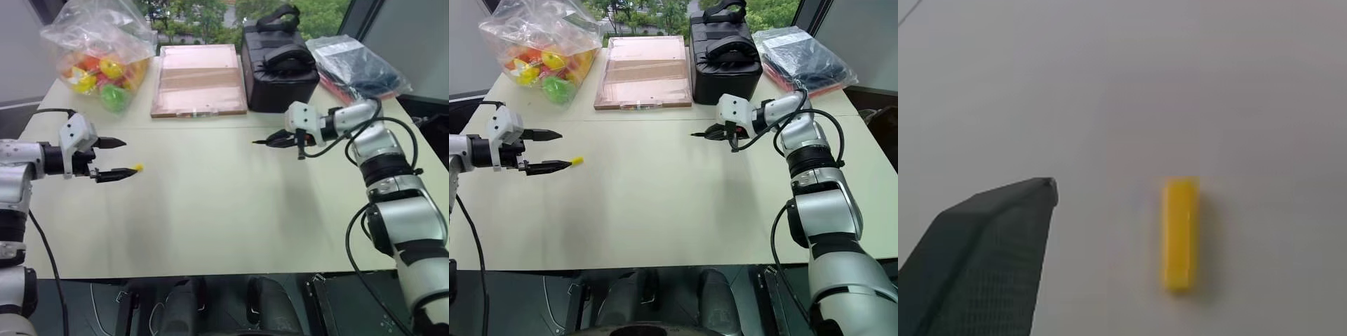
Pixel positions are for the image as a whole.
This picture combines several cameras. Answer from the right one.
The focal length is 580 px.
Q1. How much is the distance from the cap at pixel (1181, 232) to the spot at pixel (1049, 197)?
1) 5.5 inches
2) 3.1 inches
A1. 2)

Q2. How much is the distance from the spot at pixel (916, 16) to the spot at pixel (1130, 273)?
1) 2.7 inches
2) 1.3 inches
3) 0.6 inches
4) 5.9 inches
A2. 4)

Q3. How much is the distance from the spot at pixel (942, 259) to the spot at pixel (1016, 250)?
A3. 0.6 inches

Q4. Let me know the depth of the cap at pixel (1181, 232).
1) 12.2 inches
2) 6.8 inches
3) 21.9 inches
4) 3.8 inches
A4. 2)

